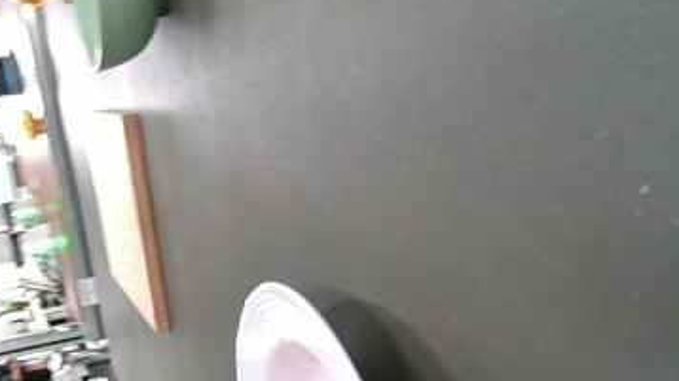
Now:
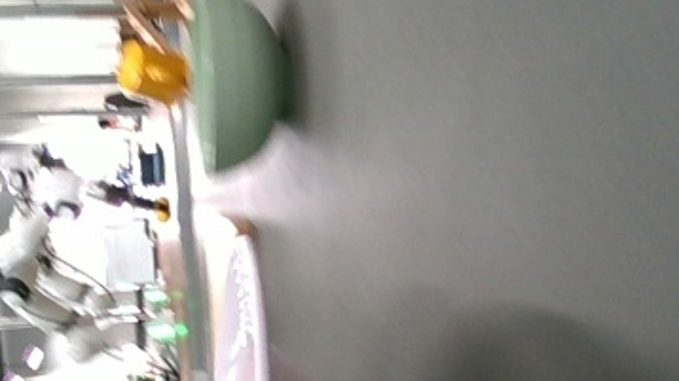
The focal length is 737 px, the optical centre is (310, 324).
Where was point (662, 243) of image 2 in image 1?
[453, 78]
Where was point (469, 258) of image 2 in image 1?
[334, 110]
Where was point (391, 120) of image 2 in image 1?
[265, 7]
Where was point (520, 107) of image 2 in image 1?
out of view
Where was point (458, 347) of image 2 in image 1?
[331, 181]
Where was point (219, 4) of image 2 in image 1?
out of view
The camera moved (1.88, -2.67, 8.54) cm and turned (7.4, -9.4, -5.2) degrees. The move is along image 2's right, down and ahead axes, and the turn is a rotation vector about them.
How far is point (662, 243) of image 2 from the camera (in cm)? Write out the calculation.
Same point in image 1: (453, 78)
Lens distortion: small
Without the rotation = (453, 78) rotated by (-7.4, 9.4, 5.2) degrees = (595, 190)
Parallax in x = 595 - 662 = -67 px
Pixels from centre = 595 - 310 = 285 px
Depth = (focal length · move right - pixels from centre · move ahead) / parallax = (737 · 1.88 - 285 · 8.54) / (-67) = (1385.56 - 2433.9) / (-67) = -1048.34 / (-67) = 15.6 cm
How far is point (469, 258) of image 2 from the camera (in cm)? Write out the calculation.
Same point in image 1: (334, 110)
Lens distortion: small
Without the rotation = (334, 110) rotated by (-7.4, 9.4, 5.2) degrees = (469, 215)
Parallax in y = 215 - 258 = -43 px
Pixels from centre = 215 - 324 = -109 px
Depth = (focal length · move down - pixels from centre · move ahead) / parallax = (737 · (-2.67) - (-109) · 8.54) / (-43) = (-1967.79 - (-930.86)) / (-43) = -1036.93 / (-43) = 24.1 cm
